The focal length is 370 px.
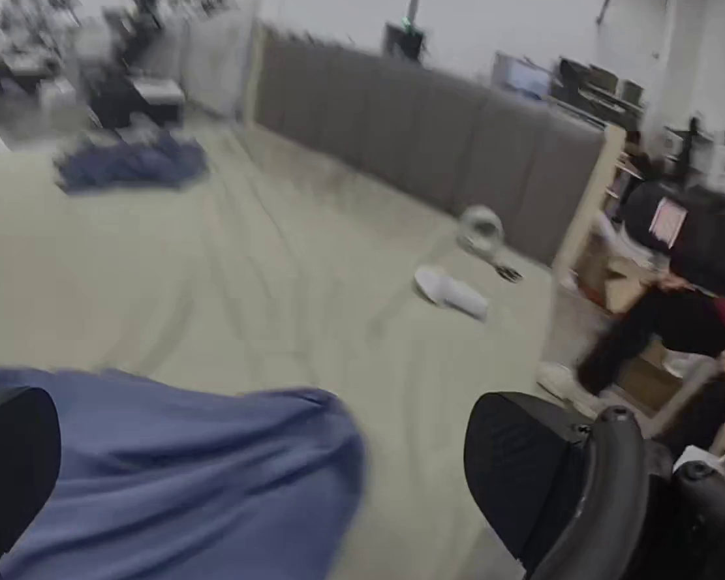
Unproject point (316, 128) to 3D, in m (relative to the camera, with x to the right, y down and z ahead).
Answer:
(-0.129, -0.500, 1.077)

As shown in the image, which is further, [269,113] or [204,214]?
[269,113]

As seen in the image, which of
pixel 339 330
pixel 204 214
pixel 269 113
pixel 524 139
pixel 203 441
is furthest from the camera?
pixel 269 113

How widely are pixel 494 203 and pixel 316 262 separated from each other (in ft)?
1.711

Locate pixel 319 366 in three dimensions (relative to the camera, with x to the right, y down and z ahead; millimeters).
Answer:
(-51, 97, 467)

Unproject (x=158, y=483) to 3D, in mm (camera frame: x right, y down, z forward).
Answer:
(-156, 172, 256)

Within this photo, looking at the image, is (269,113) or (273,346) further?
(269,113)

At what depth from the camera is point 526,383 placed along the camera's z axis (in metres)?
0.547

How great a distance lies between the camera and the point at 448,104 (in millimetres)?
861

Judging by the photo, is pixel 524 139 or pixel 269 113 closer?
pixel 524 139

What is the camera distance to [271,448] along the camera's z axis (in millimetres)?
322

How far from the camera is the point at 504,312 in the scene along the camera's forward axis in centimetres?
69.8

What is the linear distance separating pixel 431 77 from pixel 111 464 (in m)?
1.004

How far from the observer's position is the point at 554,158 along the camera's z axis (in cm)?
78.9

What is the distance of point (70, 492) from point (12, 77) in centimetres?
411.5

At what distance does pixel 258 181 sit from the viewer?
2.927 ft

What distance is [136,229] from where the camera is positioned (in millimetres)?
571

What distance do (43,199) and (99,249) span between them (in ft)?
0.833

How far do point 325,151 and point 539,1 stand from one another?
4.491 metres

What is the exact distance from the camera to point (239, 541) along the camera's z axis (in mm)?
256

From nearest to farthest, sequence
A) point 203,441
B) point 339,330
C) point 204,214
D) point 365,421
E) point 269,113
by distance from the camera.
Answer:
1. point 203,441
2. point 365,421
3. point 339,330
4. point 204,214
5. point 269,113

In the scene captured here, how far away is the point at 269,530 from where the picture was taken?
271 mm

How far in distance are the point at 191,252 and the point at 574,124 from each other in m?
0.869
